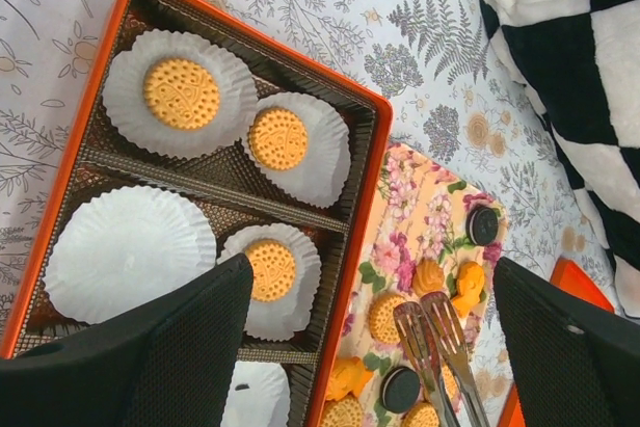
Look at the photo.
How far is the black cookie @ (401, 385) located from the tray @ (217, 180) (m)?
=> That's roughly 0.268m.
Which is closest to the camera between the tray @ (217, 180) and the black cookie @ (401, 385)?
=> The tray is nearer.
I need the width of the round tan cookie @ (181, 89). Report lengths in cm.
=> The round tan cookie @ (181, 89): about 4.7cm.
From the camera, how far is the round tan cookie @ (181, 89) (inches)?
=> It's 11.8in away.
